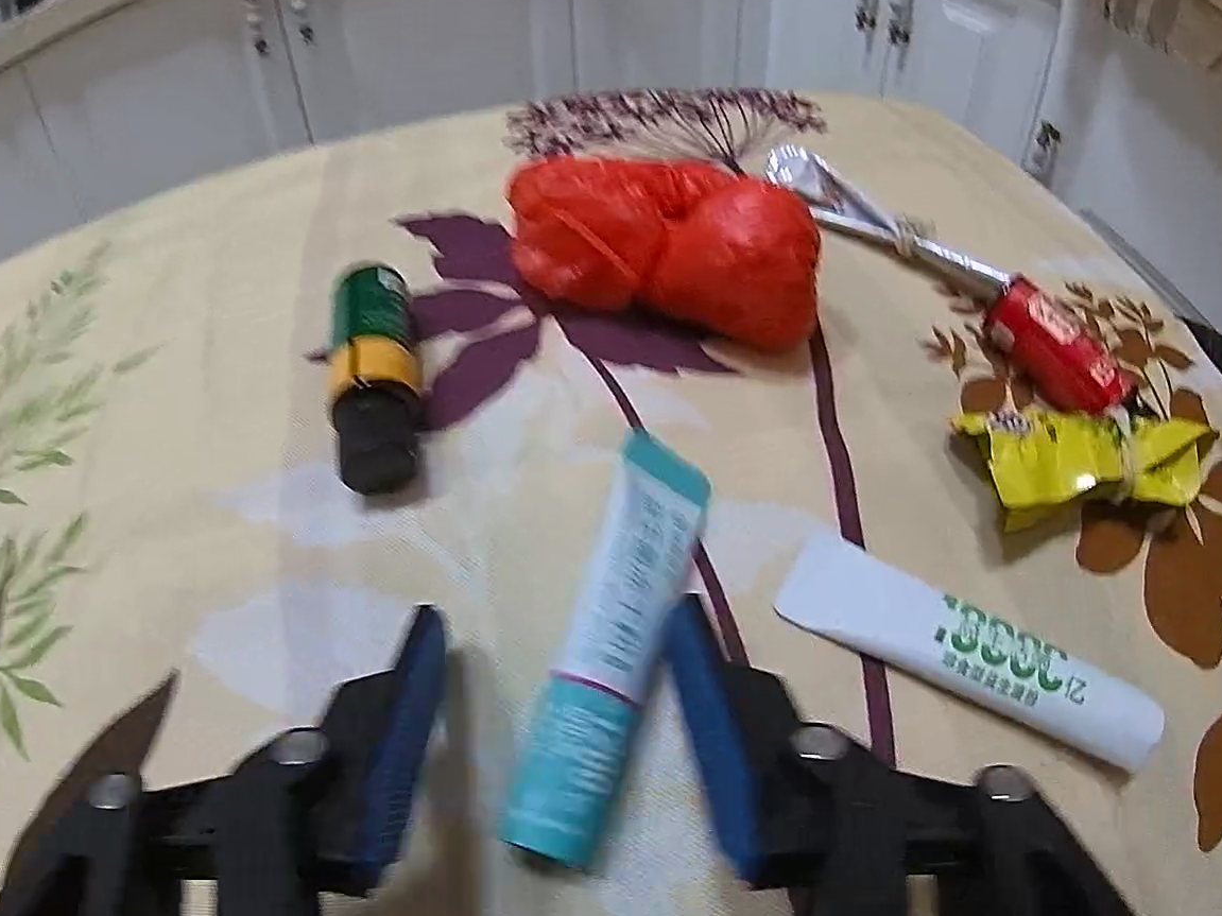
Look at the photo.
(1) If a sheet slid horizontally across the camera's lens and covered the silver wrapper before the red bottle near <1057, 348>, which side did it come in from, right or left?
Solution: left
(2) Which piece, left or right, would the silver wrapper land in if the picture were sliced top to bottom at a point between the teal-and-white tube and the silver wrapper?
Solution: right
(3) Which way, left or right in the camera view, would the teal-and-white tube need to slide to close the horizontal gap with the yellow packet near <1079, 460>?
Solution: right
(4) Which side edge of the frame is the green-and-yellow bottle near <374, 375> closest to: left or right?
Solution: left
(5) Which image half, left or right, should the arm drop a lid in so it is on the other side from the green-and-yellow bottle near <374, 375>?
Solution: right
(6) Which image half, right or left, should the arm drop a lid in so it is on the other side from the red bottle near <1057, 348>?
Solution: left
